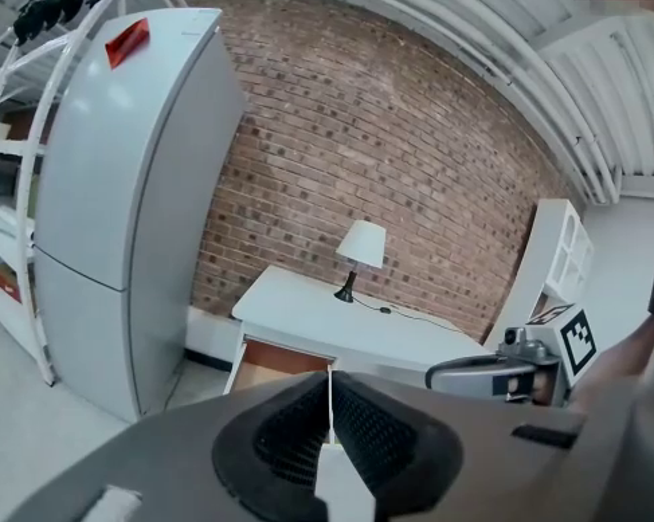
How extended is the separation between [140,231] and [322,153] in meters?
0.89

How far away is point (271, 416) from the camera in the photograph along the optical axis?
5.6 cm

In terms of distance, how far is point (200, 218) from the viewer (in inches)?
34.37

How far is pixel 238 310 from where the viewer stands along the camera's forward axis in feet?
1.67

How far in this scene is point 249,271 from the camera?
3.537 feet

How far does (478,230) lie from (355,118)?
42.28 inches

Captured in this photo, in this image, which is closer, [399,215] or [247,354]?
[247,354]

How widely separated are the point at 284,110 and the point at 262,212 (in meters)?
0.57

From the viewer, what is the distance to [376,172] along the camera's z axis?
106.8 centimetres

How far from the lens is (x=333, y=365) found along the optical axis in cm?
62.6

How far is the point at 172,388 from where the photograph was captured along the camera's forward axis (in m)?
0.81

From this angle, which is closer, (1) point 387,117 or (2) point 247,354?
(2) point 247,354

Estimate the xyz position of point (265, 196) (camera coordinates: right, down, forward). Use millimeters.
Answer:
(-321, -340, 1020)

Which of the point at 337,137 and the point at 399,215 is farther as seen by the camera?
the point at 399,215

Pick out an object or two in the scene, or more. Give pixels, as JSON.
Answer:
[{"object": "tall grey fridge", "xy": [128, 201]}]

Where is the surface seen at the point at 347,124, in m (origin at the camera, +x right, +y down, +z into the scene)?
(0.109, -0.749, 1.000)

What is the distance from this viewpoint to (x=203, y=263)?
1.04 metres

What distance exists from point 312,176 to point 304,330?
0.81 metres
